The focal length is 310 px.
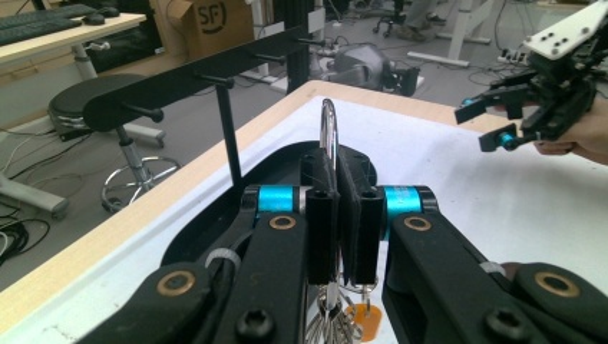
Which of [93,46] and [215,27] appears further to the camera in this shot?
[215,27]

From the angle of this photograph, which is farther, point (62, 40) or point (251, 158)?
point (62, 40)

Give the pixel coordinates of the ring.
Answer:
(327,129)

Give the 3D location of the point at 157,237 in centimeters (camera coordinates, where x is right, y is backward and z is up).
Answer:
(-17.1, -35.9, -7.6)

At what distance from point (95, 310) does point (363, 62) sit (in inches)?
75.10

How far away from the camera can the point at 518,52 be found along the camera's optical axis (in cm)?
246.4

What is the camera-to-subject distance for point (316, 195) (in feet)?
0.283

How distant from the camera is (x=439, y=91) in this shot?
2099 millimetres

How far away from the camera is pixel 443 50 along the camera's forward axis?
2.701m

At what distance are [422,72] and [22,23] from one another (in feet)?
7.545

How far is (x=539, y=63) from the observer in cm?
33.7

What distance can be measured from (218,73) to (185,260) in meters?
0.192

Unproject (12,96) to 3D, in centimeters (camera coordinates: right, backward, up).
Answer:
(-124.5, -131.8, 32.1)

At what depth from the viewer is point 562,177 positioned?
1.379 ft

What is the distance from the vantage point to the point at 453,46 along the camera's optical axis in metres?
2.391

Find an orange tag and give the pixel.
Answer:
[362,320]

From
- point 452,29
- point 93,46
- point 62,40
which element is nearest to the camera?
point 62,40

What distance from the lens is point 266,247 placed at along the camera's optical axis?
0.065 metres

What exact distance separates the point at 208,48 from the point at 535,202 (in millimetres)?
2420
